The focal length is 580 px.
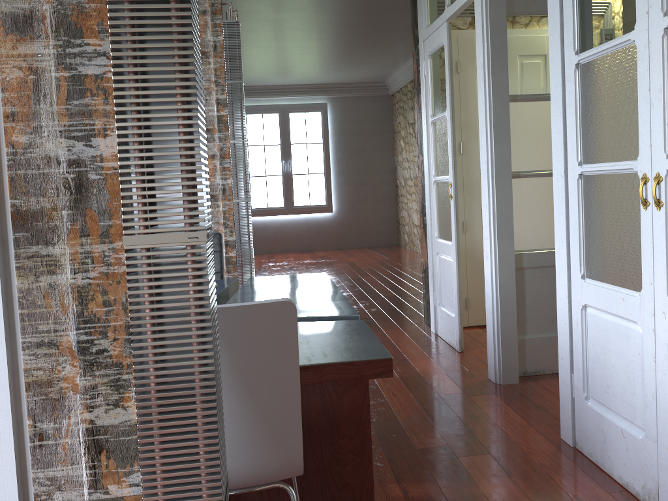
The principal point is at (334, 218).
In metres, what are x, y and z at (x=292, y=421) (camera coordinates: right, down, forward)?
(-0.09, 0.46, 1.29)

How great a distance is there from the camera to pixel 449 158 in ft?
12.5

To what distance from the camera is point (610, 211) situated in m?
2.12

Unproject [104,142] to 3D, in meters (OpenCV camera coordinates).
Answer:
(-0.32, -0.11, 0.81)

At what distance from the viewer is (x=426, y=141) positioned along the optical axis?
4291 millimetres

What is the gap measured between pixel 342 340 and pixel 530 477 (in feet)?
3.32

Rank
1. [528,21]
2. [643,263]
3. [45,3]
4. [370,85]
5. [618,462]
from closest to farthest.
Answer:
1. [45,3]
2. [643,263]
3. [618,462]
4. [528,21]
5. [370,85]

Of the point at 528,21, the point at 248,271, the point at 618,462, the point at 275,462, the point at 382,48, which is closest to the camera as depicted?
the point at 275,462

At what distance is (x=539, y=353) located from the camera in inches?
132

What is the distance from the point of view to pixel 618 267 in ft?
6.84

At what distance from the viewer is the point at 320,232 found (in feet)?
34.8

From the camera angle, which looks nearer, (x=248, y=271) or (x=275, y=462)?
(x=275, y=462)

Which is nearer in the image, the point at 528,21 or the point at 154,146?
the point at 154,146

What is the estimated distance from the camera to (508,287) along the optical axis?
3.20 metres

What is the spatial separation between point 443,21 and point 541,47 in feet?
2.42

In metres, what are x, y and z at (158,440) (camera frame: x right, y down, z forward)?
(-0.25, 0.31, 0.82)

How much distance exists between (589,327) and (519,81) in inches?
61.0

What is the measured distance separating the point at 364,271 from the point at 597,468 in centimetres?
550

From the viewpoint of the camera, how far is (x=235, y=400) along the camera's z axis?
4.09ft

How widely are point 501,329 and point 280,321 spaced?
2.28 metres

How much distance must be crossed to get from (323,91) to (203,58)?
674 cm

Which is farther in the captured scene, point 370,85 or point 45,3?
point 370,85

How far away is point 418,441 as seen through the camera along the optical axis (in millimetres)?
2570
